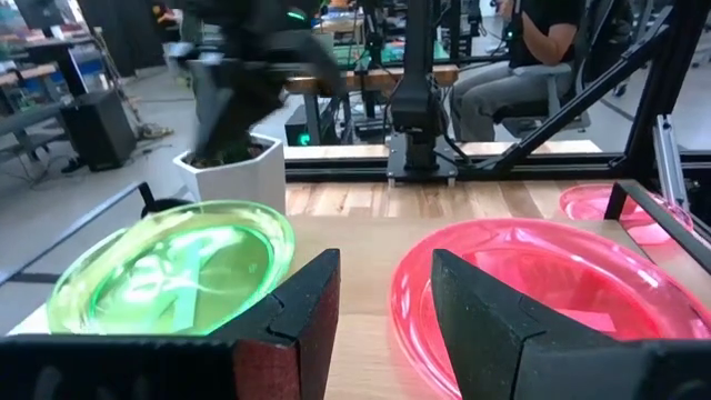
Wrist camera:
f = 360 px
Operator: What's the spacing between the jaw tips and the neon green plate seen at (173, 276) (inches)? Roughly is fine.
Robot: 9in.
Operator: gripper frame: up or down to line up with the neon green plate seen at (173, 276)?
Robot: Down.
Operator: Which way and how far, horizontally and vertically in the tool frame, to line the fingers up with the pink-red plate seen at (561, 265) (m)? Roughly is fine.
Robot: Right: 0.12m and down: 0.06m.
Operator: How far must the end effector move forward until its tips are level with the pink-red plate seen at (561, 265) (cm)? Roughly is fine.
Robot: 11cm.
